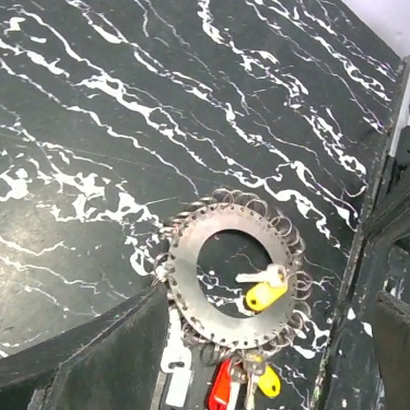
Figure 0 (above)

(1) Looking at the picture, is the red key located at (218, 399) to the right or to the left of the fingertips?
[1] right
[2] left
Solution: [2] left
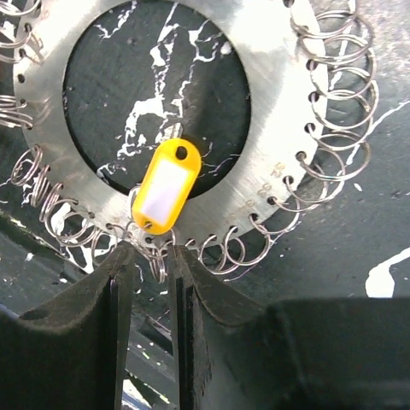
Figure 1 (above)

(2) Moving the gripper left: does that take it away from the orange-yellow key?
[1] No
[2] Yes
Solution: [2] Yes
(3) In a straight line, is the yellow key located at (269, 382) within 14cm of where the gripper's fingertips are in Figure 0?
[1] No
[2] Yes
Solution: [1] No
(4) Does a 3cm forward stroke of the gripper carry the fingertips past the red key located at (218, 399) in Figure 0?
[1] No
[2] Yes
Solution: [1] No
